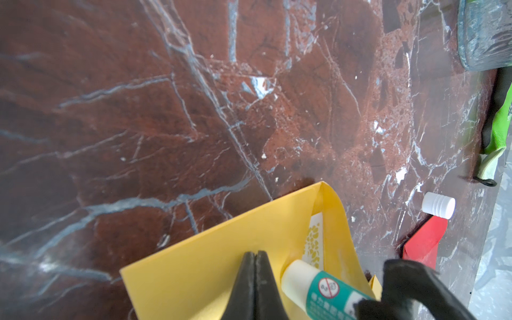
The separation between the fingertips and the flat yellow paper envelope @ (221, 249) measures 20 millimetres.
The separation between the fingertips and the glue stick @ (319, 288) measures 33 millimetres.
